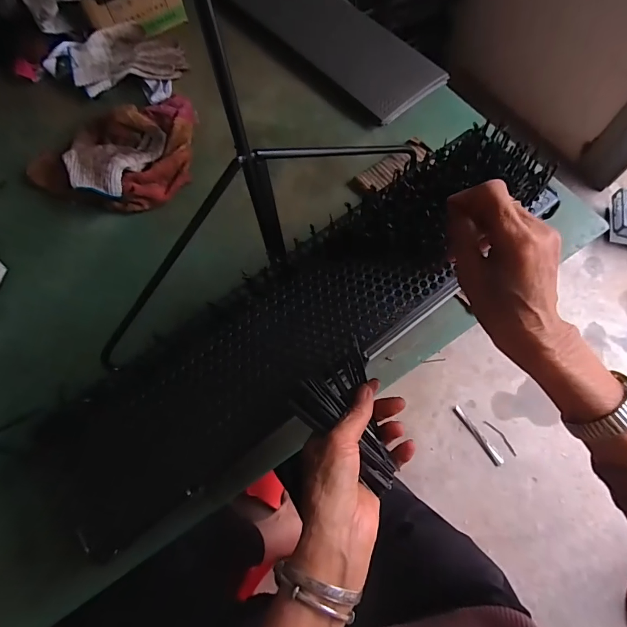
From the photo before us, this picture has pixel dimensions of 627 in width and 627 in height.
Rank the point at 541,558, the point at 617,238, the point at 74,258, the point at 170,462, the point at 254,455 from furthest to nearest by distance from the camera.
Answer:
the point at 617,238 → the point at 541,558 → the point at 74,258 → the point at 254,455 → the point at 170,462

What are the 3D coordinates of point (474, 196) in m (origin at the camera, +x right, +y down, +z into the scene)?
(0.120, -0.087, 0.290)

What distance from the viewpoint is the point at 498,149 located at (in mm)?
433

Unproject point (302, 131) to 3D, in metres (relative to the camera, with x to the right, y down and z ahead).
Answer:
(-0.017, -0.294, 0.628)

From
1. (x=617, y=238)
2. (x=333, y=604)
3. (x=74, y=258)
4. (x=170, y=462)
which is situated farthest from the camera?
(x=617, y=238)

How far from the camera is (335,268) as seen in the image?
433 mm

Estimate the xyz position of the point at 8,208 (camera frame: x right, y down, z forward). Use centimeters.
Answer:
(-44.4, -15.2, 56.5)

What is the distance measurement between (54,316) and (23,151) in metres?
0.375

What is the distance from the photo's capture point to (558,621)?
2.924 ft

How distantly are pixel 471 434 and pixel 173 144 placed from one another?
94.8 centimetres

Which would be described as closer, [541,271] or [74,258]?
[541,271]

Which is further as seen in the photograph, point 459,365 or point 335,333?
point 459,365

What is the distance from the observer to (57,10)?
610mm

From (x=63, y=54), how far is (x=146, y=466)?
0.698 metres

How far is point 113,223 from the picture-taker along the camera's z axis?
55.2 cm

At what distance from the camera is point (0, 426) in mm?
467

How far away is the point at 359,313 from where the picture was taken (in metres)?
0.414

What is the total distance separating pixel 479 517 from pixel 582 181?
1128 mm

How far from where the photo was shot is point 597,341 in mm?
1116

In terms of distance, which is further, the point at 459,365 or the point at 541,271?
the point at 459,365

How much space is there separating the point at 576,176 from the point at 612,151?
0.493ft

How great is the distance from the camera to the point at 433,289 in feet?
1.374

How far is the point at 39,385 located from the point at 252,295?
30.3 cm
